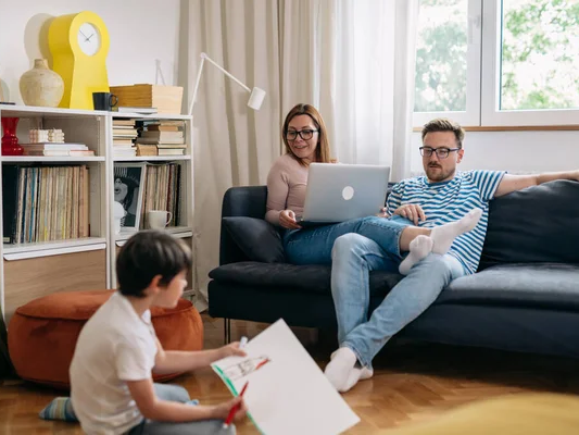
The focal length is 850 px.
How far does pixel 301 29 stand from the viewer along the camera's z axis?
4.73 meters

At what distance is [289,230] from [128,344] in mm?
2002

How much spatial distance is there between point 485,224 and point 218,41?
6.63ft

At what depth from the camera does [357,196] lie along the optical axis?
11.8ft

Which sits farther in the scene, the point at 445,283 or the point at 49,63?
the point at 49,63

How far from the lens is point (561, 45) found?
4.26 metres

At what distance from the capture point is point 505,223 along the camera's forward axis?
145 inches

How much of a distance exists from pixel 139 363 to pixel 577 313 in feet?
5.73

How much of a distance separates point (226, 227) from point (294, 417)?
195cm

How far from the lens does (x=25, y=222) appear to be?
144 inches

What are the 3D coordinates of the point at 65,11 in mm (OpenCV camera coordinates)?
(-1091, -1004, 4183)

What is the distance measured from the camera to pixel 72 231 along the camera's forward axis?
387 cm

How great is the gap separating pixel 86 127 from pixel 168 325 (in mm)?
1179

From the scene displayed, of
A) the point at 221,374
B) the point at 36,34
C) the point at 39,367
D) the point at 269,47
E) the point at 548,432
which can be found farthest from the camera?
the point at 269,47

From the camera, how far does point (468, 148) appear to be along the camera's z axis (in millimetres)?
4492

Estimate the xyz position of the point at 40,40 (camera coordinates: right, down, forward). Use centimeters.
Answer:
(-118, -84, 407)

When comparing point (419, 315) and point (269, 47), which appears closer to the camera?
point (419, 315)

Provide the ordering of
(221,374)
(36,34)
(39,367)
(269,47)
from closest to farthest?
(221,374), (39,367), (36,34), (269,47)

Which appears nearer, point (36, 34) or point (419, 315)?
point (419, 315)

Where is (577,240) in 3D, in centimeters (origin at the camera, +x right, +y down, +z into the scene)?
(119, 10, 352)

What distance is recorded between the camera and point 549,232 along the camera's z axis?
141 inches

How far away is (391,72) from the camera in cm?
451

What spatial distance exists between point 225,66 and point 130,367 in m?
3.27
